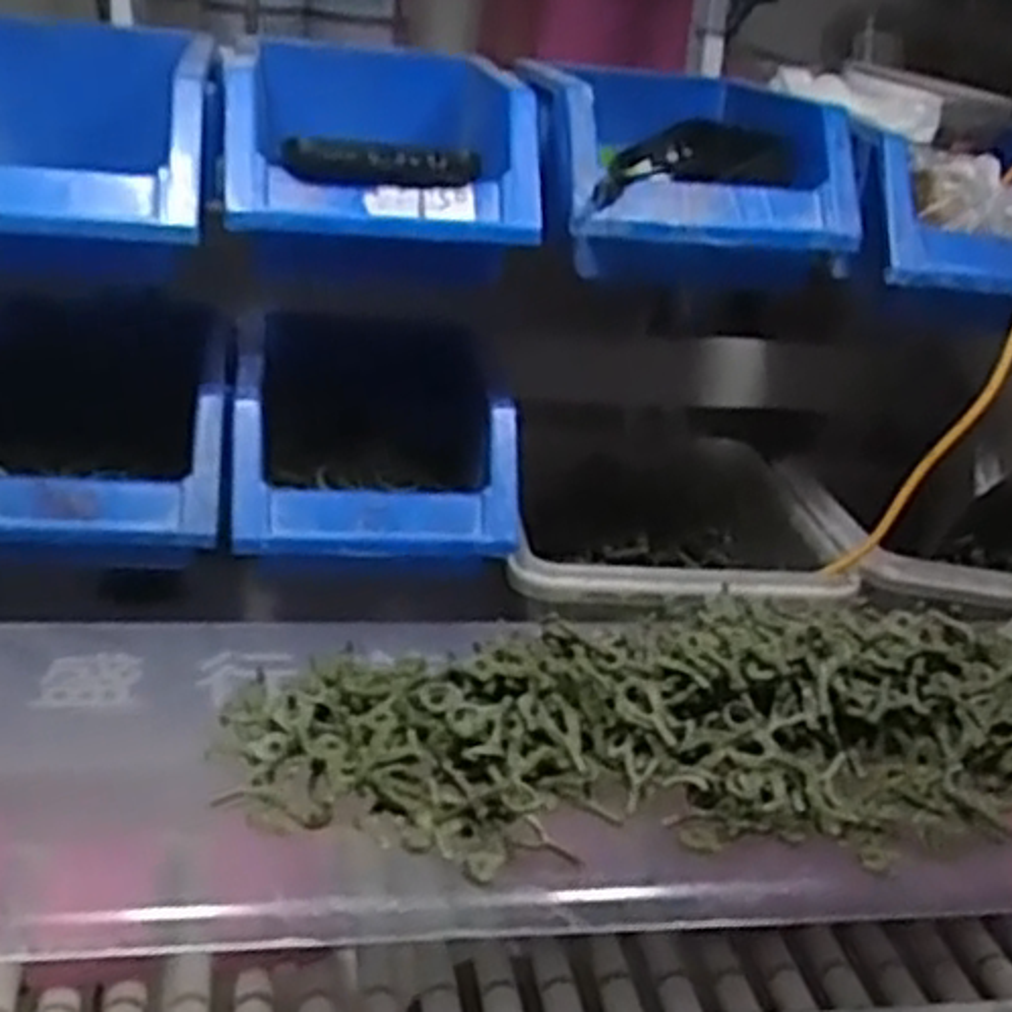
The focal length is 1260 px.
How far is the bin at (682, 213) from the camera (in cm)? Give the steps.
Edge pixels: (542, 170), (858, 186)
Physical size ≈ 14.6 cm
Apparent size = √((858 - 542)² + (186 - 170)²) = 316 px
Distance from the camera = focal length · physical size / apparent size = 1260 · 14.6 / 316 = 58.2 cm
